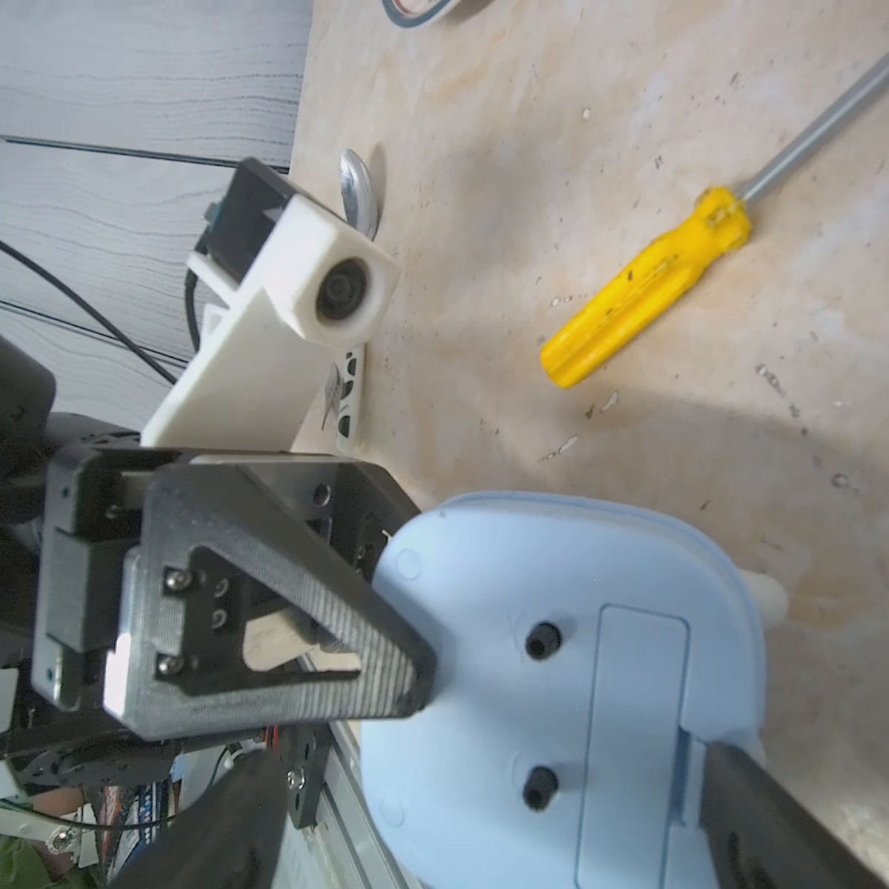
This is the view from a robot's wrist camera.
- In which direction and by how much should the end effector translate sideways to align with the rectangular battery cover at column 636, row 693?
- Looks like 27 millimeters right.
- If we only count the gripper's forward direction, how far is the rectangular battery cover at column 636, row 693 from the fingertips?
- Approximately 6 millimeters.
